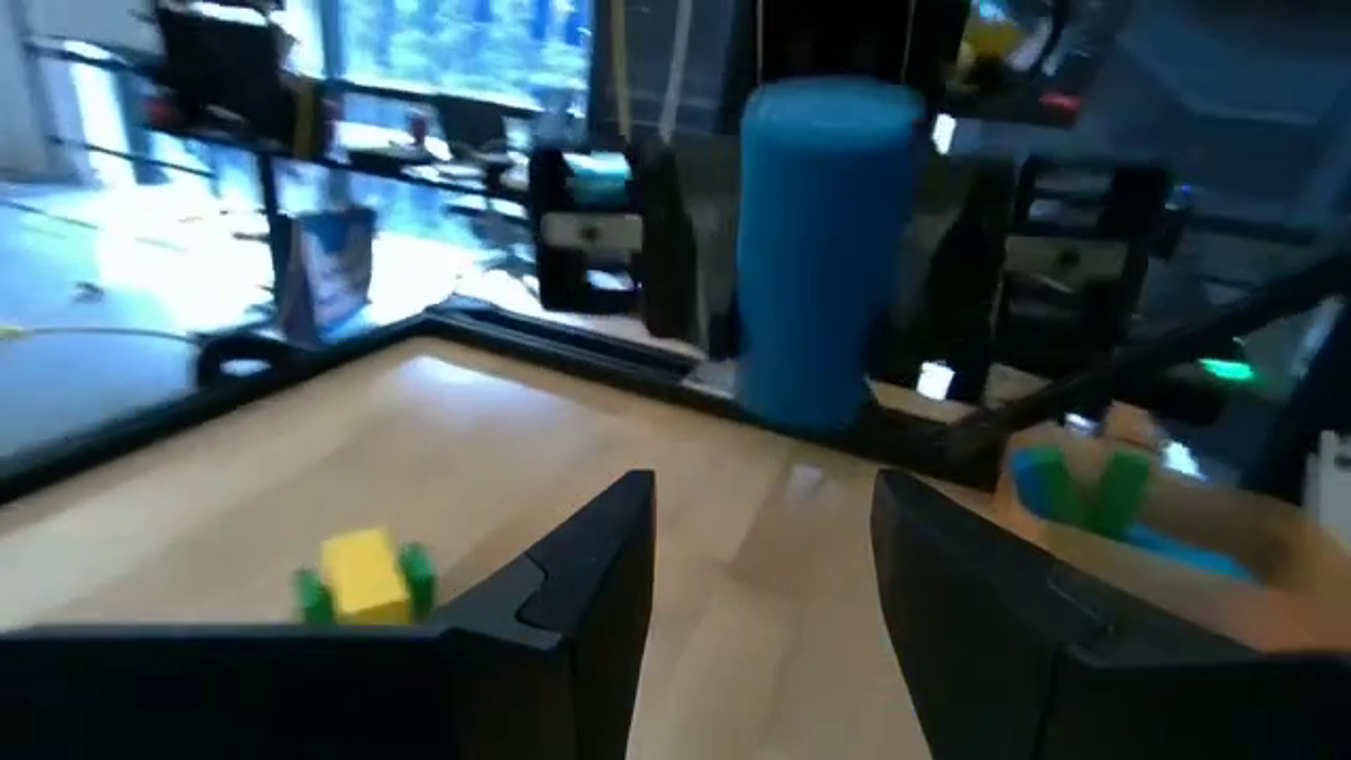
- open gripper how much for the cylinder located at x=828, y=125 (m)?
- 0.029 m.
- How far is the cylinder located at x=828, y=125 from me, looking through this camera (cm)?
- 10.8 cm.
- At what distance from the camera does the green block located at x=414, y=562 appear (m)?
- 0.344 m.
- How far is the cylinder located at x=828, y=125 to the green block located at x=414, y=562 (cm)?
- 31.2 cm.
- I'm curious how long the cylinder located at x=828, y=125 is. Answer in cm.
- 6.8 cm.
